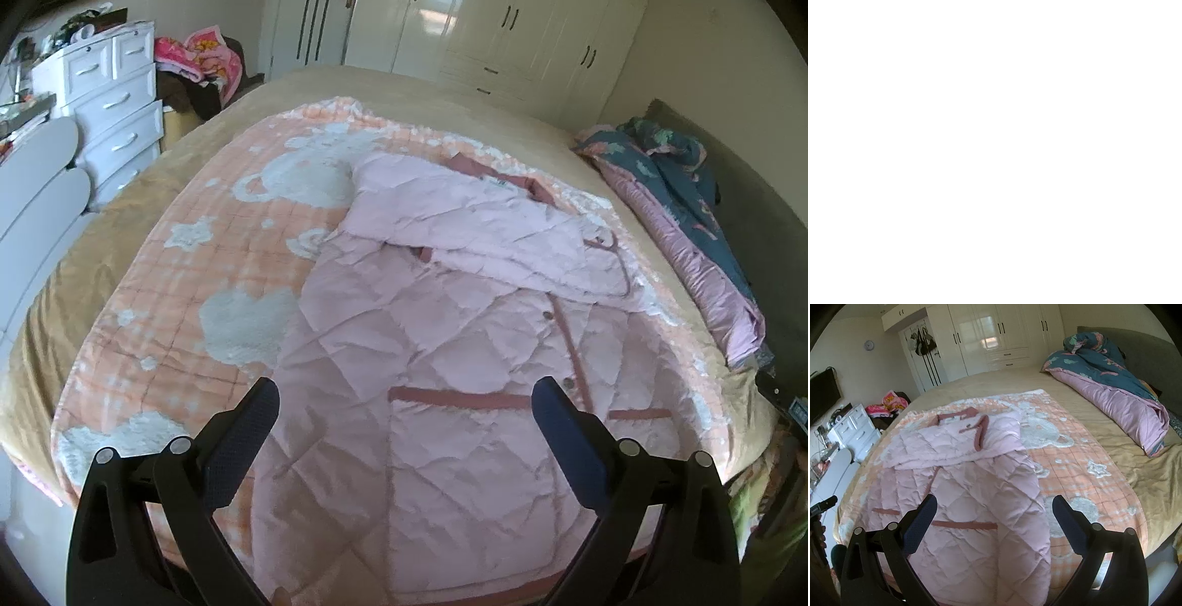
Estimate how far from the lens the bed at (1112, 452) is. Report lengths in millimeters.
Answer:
314mm.
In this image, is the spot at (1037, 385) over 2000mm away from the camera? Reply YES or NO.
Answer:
NO.
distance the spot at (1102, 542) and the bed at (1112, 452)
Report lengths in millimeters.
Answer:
396mm.
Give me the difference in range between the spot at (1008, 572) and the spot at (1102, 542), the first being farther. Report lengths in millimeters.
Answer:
114mm.
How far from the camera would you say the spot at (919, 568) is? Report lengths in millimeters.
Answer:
180mm.
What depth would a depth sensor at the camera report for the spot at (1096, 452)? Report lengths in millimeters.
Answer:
329mm.
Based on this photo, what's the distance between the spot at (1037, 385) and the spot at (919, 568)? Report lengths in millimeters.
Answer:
1057mm.
